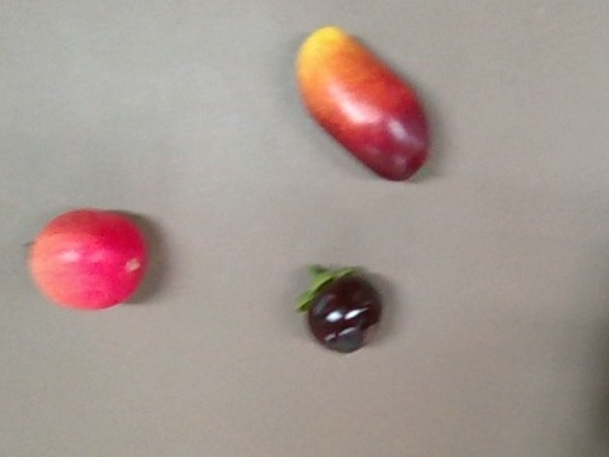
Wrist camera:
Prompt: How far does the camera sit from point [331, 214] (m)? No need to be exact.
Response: Approx. 0.53 meters

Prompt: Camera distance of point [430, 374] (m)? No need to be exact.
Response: Approx. 0.53 meters

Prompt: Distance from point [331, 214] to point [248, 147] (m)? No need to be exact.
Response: Approx. 0.08 meters

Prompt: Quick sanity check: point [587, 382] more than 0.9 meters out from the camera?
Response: No

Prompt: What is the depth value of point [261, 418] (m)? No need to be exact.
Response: Approx. 0.56 meters

